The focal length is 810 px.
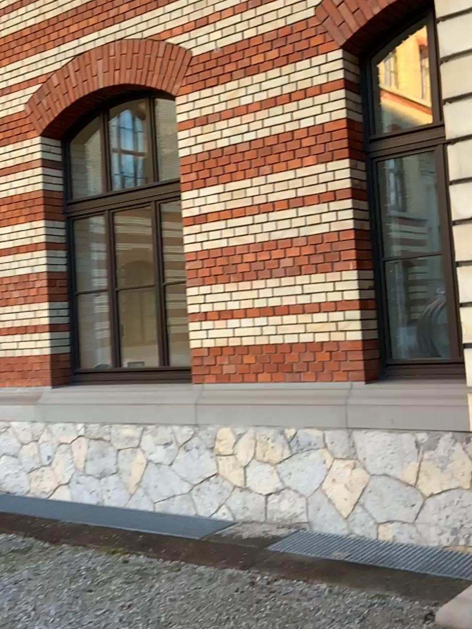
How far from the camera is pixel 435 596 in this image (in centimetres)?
421

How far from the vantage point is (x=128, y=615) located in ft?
14.1

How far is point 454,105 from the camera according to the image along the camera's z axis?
134 cm

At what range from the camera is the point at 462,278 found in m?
1.32

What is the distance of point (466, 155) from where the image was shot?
133 cm

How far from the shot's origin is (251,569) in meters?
4.83

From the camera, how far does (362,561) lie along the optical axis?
4.52m

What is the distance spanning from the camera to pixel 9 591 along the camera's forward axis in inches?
188
